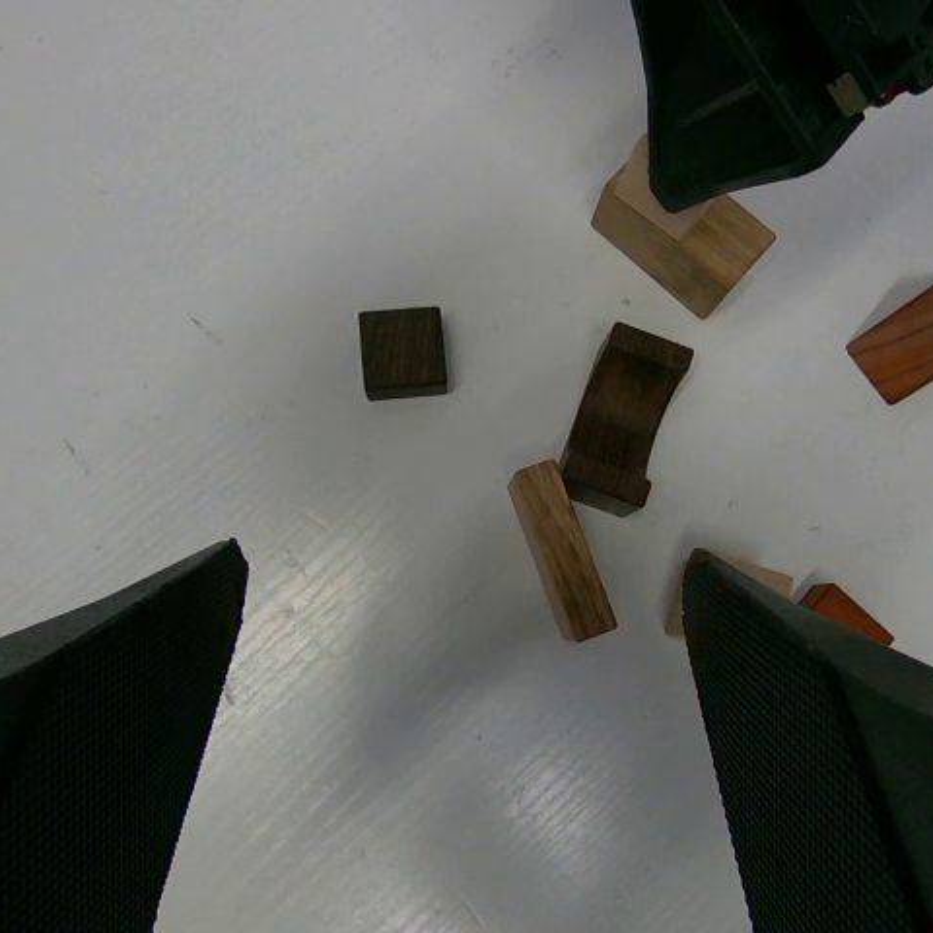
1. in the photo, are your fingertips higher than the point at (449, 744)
Yes.
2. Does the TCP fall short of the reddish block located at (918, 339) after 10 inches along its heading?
No.
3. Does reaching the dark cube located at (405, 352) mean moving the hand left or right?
Left.
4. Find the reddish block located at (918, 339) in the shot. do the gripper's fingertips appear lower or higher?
Lower.
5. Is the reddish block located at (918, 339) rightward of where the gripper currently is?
Yes.
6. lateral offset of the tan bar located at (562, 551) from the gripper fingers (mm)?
29 millimetres to the right.
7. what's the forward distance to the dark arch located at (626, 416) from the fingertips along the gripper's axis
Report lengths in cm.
11.0 centimetres.
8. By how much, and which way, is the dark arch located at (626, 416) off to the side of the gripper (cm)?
5.4 centimetres to the right.
